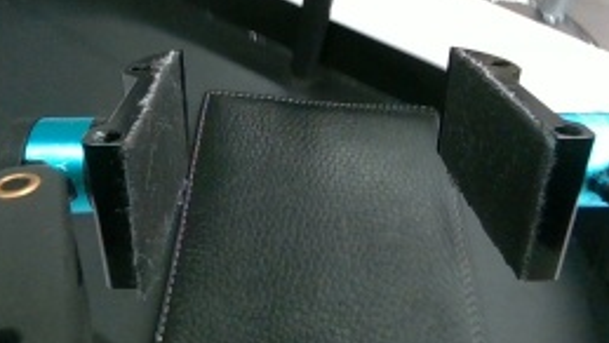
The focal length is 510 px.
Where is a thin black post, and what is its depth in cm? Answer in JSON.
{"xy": [313, 17], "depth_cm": 20.0}
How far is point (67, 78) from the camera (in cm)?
21.6
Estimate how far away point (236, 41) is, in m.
0.239
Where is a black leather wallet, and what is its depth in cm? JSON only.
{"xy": [320, 308], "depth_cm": 15.8}
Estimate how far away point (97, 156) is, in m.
0.078
